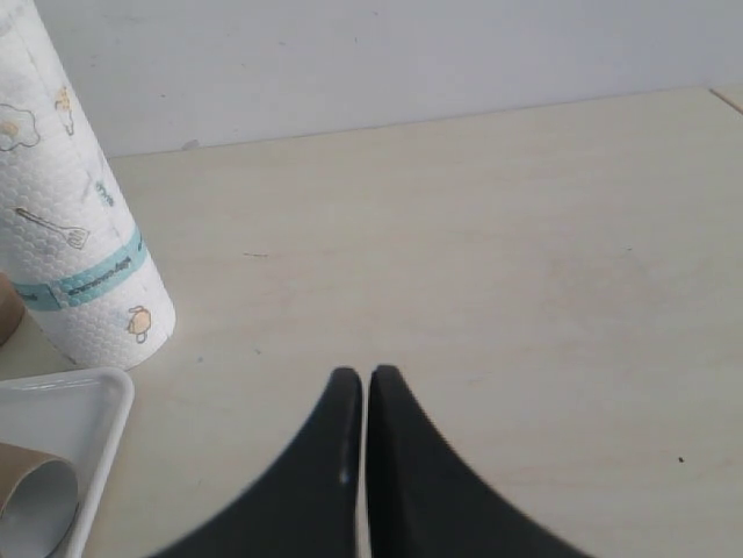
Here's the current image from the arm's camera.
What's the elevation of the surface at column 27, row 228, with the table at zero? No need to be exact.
12 centimetres.
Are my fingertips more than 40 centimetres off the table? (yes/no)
No.
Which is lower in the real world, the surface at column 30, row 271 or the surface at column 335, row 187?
The surface at column 335, row 187.
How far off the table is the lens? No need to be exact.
27 centimetres.
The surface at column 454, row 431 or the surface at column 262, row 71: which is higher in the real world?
The surface at column 262, row 71.
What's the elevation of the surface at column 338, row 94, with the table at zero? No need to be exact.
5 centimetres.
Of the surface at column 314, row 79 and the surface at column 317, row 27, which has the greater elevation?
The surface at column 317, row 27.
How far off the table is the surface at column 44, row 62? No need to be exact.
20 centimetres.
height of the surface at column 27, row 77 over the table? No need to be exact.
20 centimetres.
